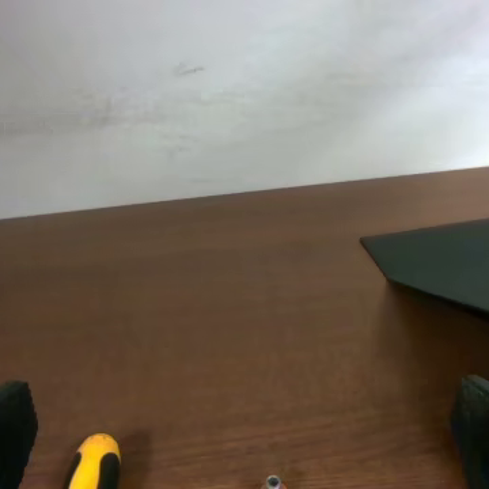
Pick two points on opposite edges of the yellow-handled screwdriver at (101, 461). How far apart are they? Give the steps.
True size ≈ 2.5 cm
Edges: (74, 461), (120, 461)
Size in pixels = 120 - 74 = 46 px
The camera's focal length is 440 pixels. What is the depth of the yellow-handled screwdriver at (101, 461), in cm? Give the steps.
Distance from the camera = focal length · true size / size in pixels = 440 · 2.5 / 46 = 23.9 cm
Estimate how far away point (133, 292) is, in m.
0.439
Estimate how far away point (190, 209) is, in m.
0.601
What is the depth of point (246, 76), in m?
0.564
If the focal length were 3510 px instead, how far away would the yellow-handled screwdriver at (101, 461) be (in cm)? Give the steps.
Distance from the camera = focal length · true size / size in pixels = 3510 · 2.5 / 46 = 190.8 cm
